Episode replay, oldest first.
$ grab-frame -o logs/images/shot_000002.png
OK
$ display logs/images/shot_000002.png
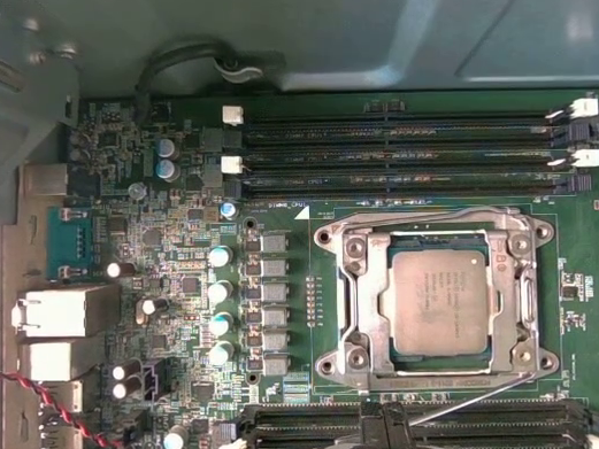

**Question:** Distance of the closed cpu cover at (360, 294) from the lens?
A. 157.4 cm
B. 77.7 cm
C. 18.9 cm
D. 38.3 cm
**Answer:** C. 18.9 cm

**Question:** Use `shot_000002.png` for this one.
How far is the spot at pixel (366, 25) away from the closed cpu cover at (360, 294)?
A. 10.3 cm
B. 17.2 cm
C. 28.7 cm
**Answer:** A. 10.3 cm

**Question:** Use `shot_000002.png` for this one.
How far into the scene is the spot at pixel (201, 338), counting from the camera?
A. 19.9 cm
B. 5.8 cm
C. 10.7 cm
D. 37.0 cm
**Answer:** A. 19.9 cm

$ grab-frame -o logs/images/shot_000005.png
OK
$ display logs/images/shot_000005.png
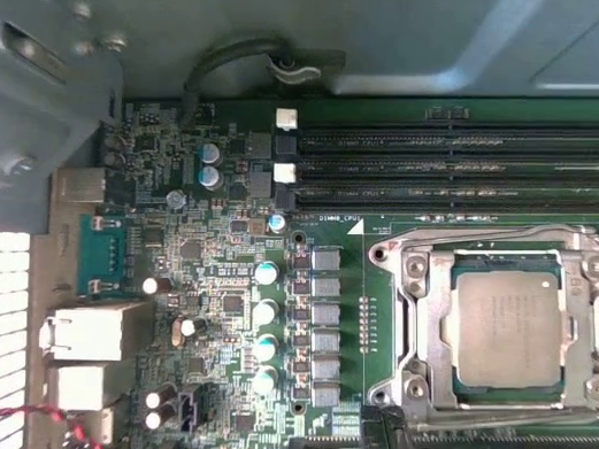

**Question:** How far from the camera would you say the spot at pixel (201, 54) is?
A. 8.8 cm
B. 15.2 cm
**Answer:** B. 15.2 cm

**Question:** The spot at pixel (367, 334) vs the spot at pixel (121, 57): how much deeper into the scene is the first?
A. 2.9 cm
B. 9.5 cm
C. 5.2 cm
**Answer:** A. 2.9 cm

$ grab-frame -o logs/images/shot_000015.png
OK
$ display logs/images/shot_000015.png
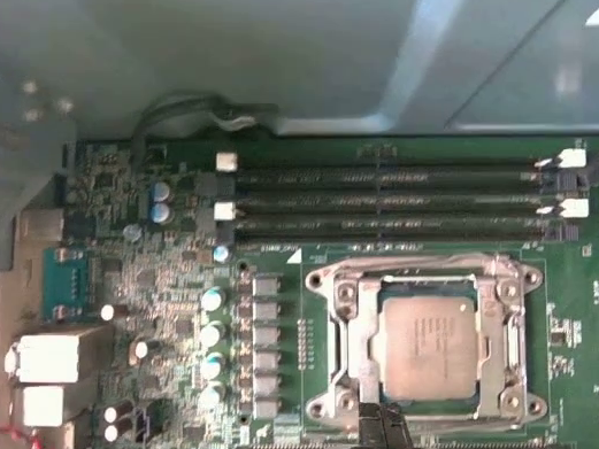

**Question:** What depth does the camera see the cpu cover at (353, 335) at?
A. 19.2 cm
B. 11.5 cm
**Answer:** A. 19.2 cm

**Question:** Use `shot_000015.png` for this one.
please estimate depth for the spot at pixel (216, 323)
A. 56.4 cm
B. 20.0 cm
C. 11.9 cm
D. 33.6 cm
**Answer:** B. 20.0 cm

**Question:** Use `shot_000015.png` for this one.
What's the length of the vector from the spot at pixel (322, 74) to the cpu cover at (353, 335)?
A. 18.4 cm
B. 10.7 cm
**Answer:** B. 10.7 cm

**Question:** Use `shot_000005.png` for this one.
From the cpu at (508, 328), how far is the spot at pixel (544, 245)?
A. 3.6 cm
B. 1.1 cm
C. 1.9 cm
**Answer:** A. 3.6 cm

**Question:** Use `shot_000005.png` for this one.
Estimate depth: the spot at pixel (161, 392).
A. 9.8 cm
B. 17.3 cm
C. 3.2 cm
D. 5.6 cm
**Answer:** B. 17.3 cm

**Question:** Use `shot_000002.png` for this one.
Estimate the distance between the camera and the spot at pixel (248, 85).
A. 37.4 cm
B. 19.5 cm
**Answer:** B. 19.5 cm

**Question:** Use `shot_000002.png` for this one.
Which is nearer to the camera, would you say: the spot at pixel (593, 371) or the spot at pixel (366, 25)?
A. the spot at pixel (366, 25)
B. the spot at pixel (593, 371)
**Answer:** A. the spot at pixel (366, 25)

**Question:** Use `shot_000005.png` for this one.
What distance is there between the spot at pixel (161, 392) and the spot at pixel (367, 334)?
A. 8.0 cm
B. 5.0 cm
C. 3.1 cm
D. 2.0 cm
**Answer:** A. 8.0 cm

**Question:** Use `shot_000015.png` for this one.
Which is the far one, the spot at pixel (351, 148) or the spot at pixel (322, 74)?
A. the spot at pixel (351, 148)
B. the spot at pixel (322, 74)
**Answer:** A. the spot at pixel (351, 148)

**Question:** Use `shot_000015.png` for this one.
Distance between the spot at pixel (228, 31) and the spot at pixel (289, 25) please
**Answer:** 1.6 cm

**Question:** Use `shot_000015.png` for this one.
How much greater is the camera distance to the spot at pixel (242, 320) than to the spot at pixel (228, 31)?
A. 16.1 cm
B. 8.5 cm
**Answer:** B. 8.5 cm

